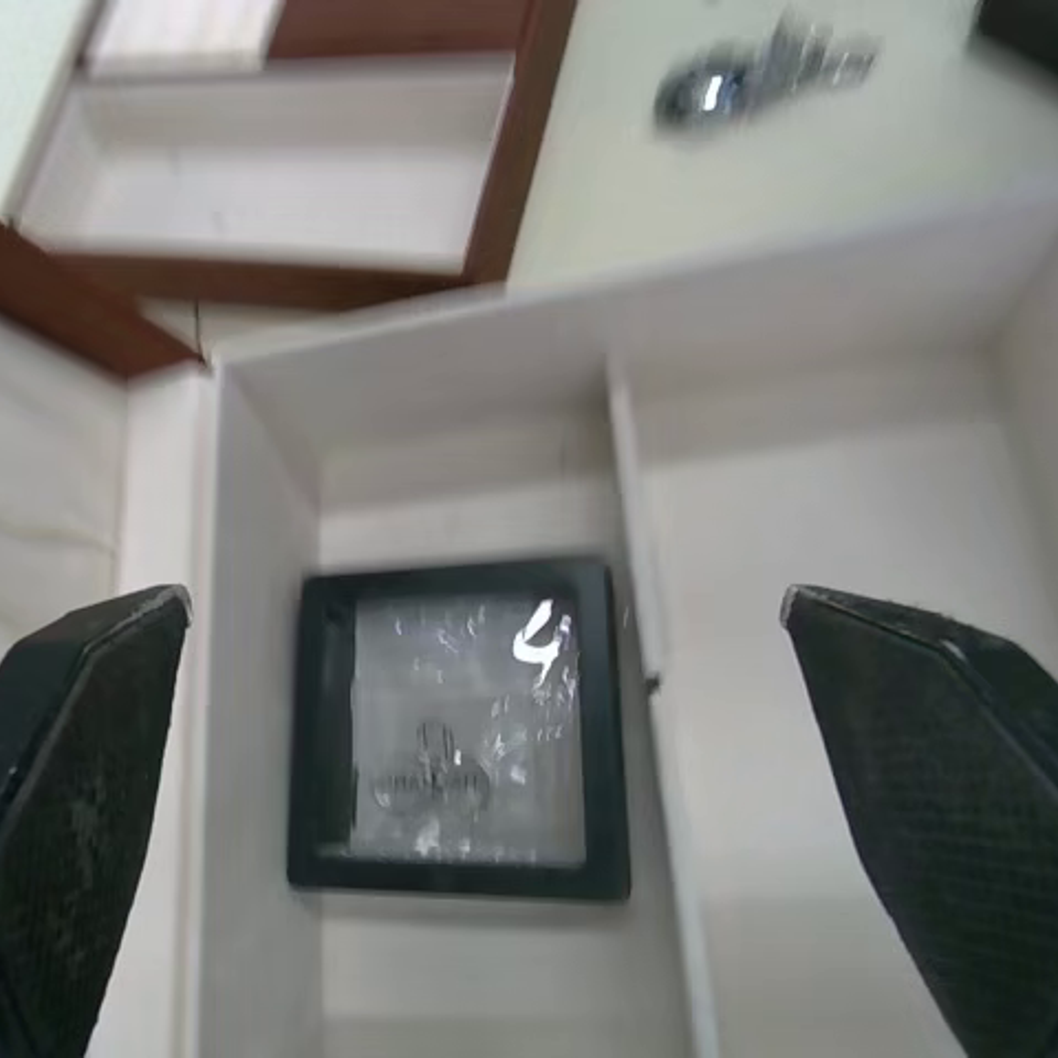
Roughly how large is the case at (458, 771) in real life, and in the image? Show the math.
Real span ≈ 6.9 cm
Opposite edges: (458, 565), (458, 893)
Span in the image = 893 − 565 = 328 px
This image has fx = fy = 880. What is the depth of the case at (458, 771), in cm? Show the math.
Distance from the camera = focal length × real span / span in the image = 880 × 6.9 / 328 = 18.5 cm
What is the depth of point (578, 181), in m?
0.25
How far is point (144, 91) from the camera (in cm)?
27.5
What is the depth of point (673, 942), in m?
0.17
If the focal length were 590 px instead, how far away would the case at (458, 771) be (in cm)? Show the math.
Distance from the camera = focal length × real span / span in the image = 590 × 6.9 / 328 = 12.4 cm
